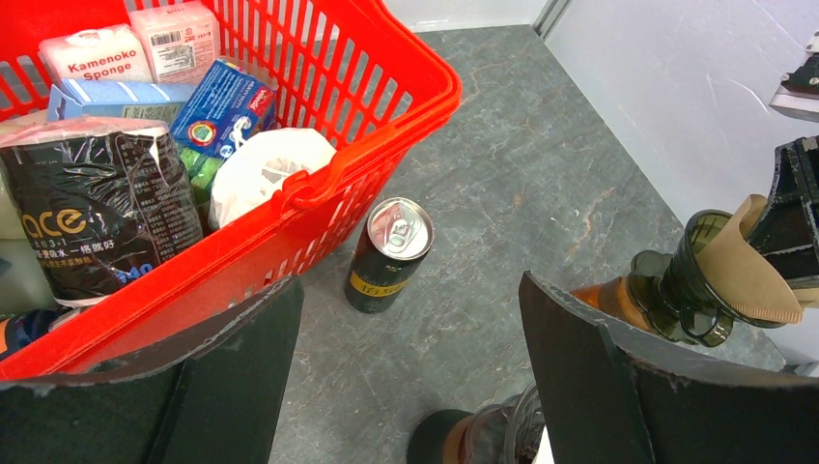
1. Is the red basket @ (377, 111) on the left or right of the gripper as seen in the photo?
The red basket @ (377, 111)? left.
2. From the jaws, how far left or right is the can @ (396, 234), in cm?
1.3 cm left to line up with the can @ (396, 234).
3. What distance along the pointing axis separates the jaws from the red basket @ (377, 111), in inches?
It's 8.9 in.
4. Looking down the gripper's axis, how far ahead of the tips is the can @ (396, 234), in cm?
Roughly 12.6 cm.
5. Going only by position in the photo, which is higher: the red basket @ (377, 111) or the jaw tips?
The red basket @ (377, 111) is higher in the photo.
